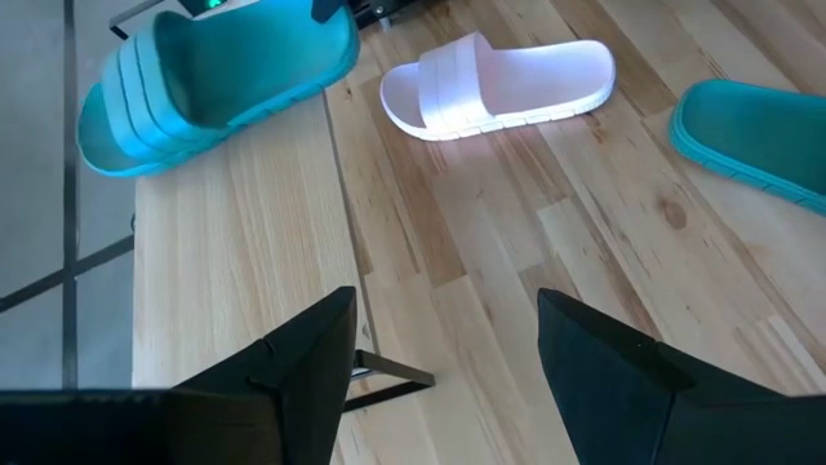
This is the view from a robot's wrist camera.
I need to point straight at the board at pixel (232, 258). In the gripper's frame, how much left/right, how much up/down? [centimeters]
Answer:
Left: 15.4 cm, down: 7.2 cm.
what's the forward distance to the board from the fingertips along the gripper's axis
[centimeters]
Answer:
20.3 cm.
